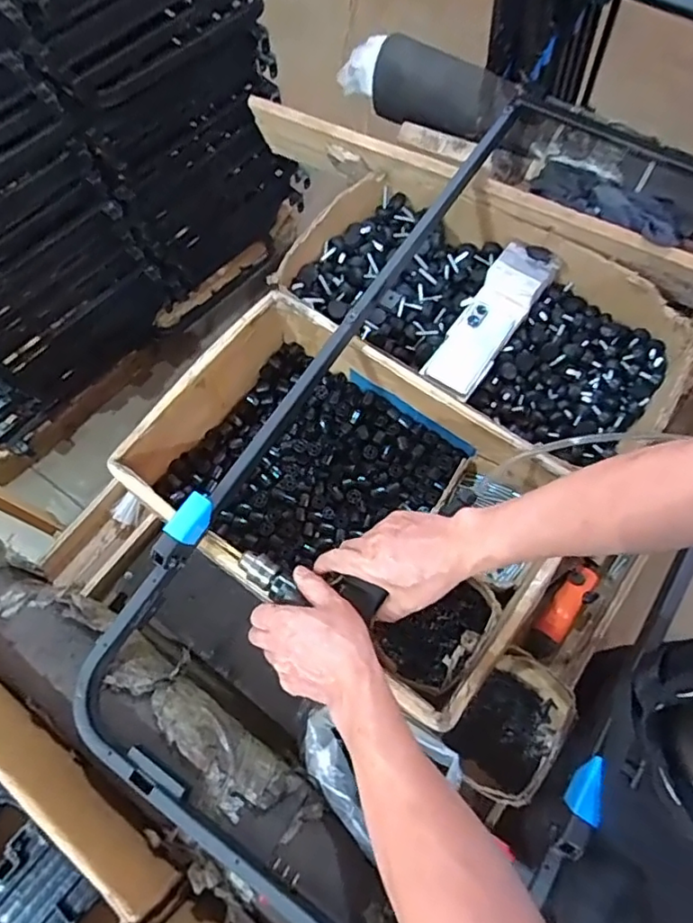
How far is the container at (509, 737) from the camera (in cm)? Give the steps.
Edge pixels: (554, 673), (471, 789)
Real size ≈ 18.5 cm
Apparent size = √((554 - 471)² + (789 - 673)²) = 143 px
Focal length ≈ 570 px
Distance from the camera = focal length · real size / apparent size = 570 · 18.5 / 143 = 73.7 cm
